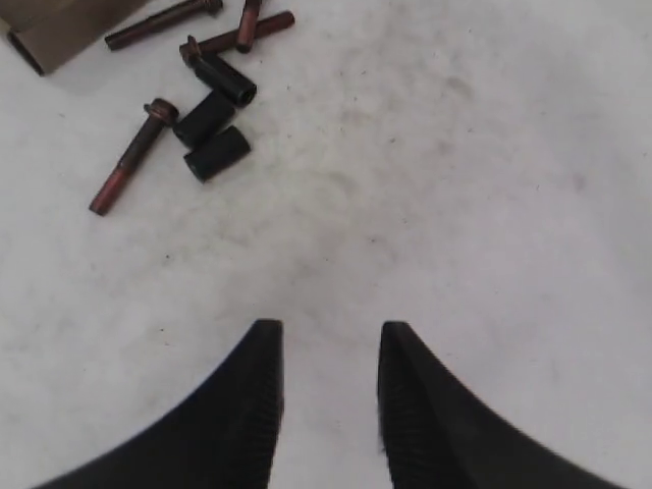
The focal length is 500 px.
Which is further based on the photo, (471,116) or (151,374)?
(471,116)

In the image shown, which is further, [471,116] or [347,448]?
[471,116]

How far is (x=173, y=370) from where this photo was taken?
255 mm

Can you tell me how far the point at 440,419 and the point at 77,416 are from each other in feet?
0.74

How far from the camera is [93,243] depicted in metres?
0.27

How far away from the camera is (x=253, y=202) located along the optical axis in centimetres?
28.6

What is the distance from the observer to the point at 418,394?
0.277 ft

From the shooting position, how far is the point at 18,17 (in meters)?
0.30

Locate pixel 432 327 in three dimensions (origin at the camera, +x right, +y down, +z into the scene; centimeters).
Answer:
(5.7, 5.7, 27.3)

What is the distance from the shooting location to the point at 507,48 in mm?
334

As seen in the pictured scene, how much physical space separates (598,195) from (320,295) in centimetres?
18.0

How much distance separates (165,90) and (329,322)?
0.17 meters

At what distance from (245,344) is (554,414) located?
0.23m

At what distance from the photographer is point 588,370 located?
0.27 m

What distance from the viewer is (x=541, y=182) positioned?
1.003 ft

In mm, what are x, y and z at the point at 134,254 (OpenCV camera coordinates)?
(-103, 17, 271)

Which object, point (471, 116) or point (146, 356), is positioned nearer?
point (146, 356)

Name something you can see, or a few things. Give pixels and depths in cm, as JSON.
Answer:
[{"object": "bolt", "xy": [133, 157], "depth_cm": 27.8}]
